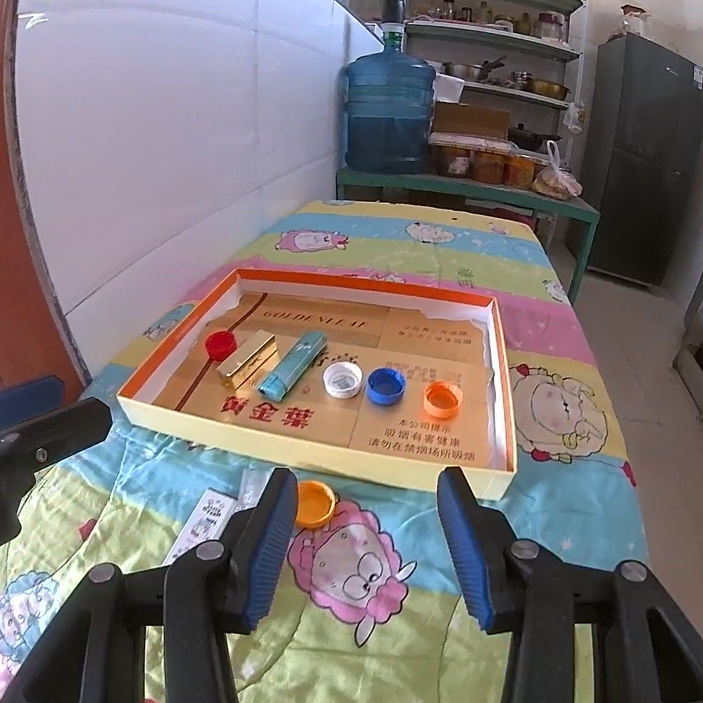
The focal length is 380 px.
The distance from the camera to the orange cap at x=443, y=399 is 30.3 cm.
The red cap at x=221, y=343 lies at roughly 33.5 cm from the camera.
The physical width of the blue cap at x=385, y=387 comes out to 3.2 cm.
The orange cap at x=443, y=399 has a width of 3.2 cm.
The white cartoon lighter at x=204, y=517 and the white cap at x=342, y=380 are 15.7 cm apart.
Measured in 3D, the distance from the teal lighter at x=293, y=365 to the cartoon-print cloth at x=374, y=658 is 23.1 cm.
